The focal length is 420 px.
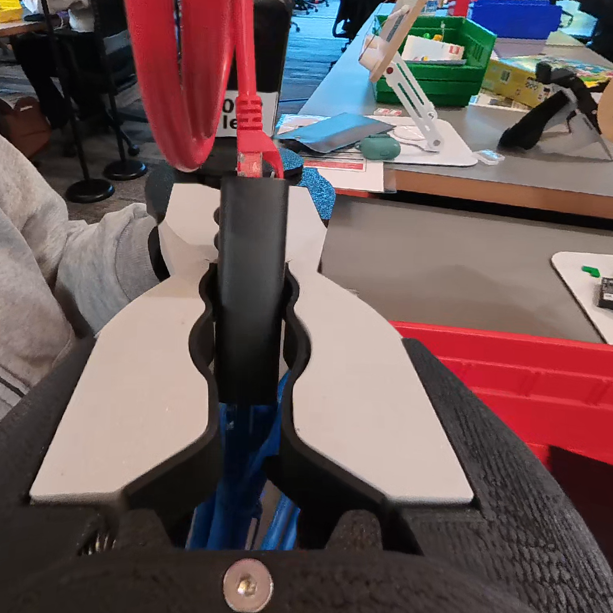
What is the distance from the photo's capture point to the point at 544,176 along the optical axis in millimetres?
664

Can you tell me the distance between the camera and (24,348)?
0.234 meters

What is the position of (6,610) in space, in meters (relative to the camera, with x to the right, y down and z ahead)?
(-0.034, 0.034, 0.045)

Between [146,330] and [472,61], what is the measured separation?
1.060 metres

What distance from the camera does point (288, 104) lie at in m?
3.441

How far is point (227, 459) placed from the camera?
0.125 metres

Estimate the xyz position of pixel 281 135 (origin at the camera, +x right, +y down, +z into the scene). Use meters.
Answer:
(-0.046, -0.287, 0.703)

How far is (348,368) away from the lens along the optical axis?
3.48 inches

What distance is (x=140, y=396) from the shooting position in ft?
0.252

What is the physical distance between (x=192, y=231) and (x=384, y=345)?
9.9cm

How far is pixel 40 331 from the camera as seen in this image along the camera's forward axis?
0.815 ft

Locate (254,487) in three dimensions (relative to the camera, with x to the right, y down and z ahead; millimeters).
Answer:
(-17, 54, 127)

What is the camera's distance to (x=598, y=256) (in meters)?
0.587

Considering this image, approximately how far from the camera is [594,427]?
352 mm
